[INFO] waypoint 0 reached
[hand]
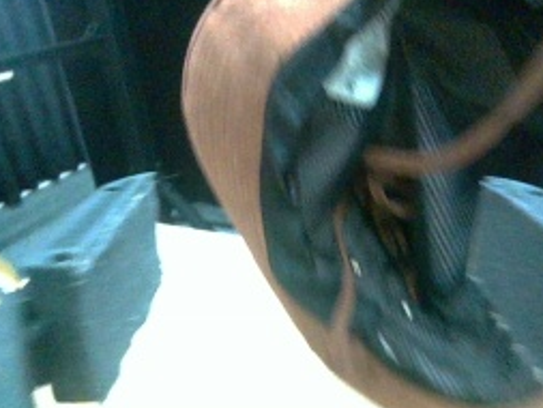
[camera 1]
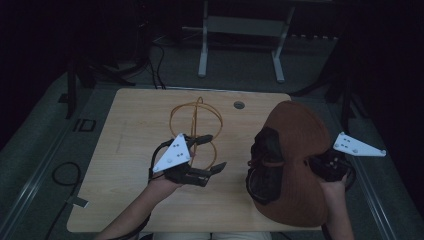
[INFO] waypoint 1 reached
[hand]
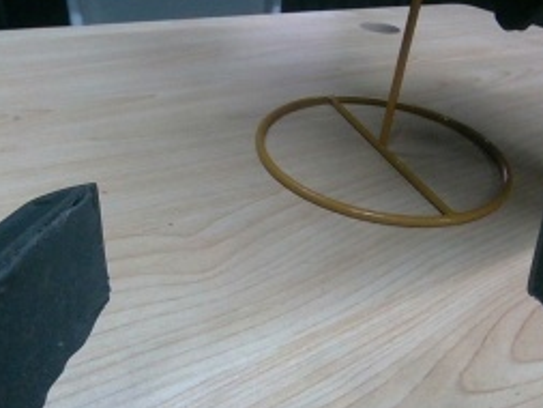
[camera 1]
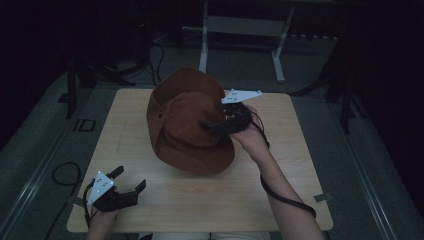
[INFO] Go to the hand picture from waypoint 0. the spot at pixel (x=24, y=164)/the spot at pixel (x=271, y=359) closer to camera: spot at pixel (x=271, y=359)
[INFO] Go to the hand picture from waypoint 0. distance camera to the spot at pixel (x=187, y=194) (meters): 1.68
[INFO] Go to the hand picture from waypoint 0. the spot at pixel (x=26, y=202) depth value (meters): 2.30
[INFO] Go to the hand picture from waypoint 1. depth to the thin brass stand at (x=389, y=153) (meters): 0.29
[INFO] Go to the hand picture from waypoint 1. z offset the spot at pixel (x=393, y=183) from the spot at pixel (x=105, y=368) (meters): 0.11
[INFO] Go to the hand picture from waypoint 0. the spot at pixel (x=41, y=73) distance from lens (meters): 2.28
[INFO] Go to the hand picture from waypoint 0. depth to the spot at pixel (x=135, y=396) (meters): 0.40
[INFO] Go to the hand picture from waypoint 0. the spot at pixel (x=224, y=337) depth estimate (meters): 0.45
